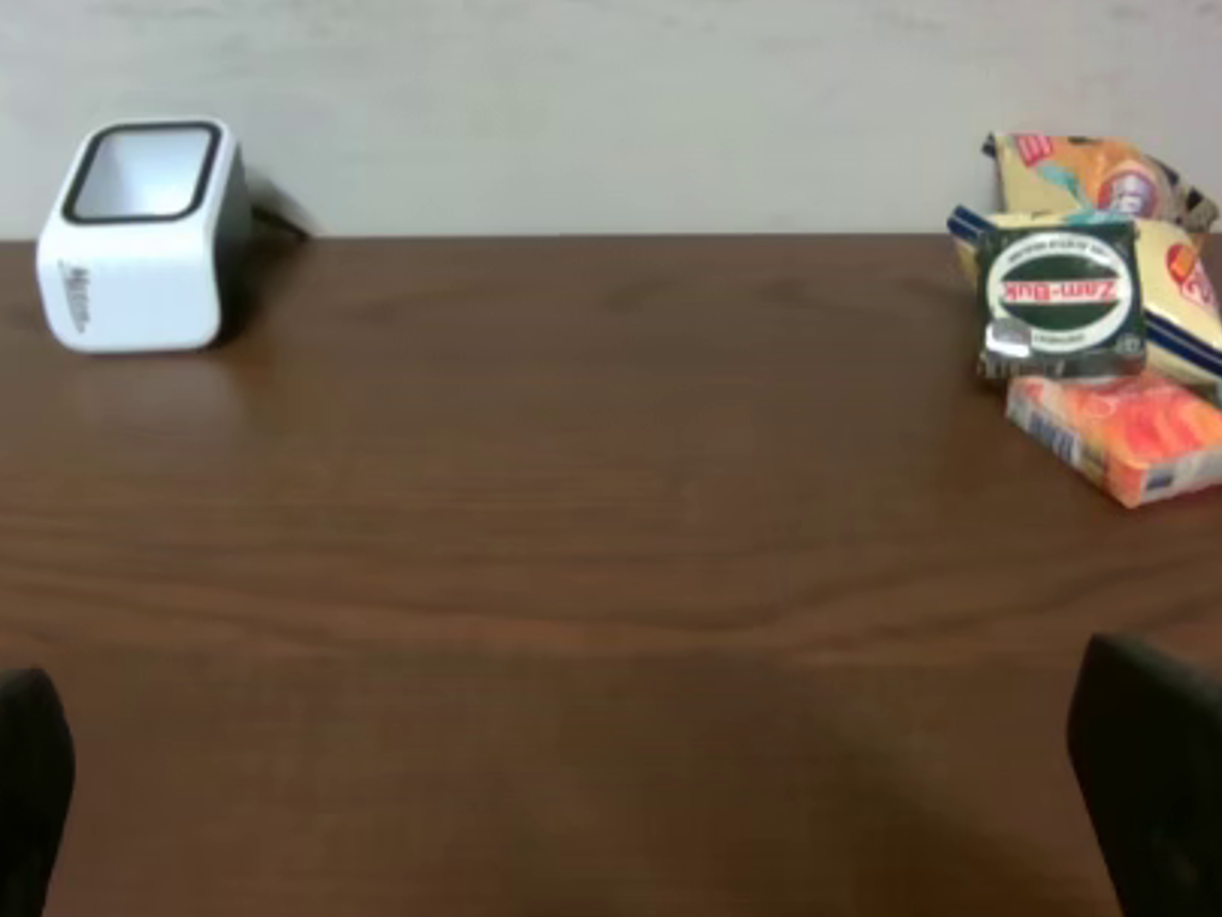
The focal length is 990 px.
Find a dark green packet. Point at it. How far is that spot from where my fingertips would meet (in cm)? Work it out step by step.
Where the fingertips would meet: at (548, 746), depth ≈ 9.5 cm
Dark green packet: at (1060, 298), depth ≈ 41.4 cm
Forward = object depth − fingertip depth = 41.4 − 9.5 = 31.9 cm
Right of the fingertips ≈ 21.6 cm
Down from the fingertips ≈ -7.2 cm
Straight-line distance = √(forward² + right² + down²) = √(31.9² + 21.6² + (-7.2)²) = 39.2 cm
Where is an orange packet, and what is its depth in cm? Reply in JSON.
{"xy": [1135, 431], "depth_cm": 37.8}
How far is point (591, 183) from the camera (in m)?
0.598
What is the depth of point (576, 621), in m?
0.337
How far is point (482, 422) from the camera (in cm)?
44.4
